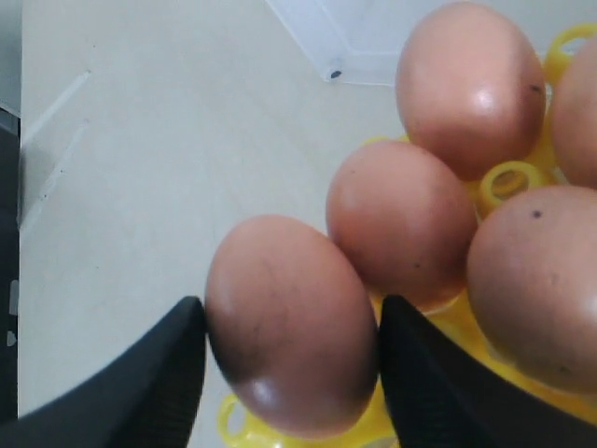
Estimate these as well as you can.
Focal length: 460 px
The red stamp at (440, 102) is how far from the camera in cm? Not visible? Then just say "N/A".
N/A
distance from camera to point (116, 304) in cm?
roughly 27.8 centimeters
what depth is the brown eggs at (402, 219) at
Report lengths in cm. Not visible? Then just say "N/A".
roughly 12.0 centimeters
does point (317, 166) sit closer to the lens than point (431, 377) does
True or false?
false
